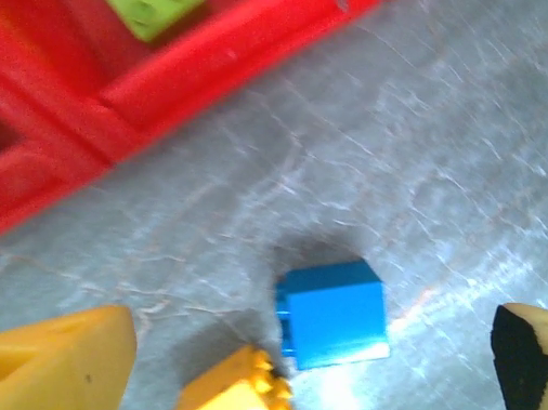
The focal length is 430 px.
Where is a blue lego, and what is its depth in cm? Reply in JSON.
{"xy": [331, 315], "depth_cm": 16.7}
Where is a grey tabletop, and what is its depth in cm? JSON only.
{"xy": [503, 126], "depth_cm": 20.0}
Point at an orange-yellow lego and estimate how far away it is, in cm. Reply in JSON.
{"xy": [232, 398], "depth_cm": 16.6}
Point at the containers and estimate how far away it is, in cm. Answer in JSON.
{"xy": [221, 34], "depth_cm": 14.3}
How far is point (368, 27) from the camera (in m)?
0.194
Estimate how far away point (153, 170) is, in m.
0.191
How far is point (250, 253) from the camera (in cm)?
19.5
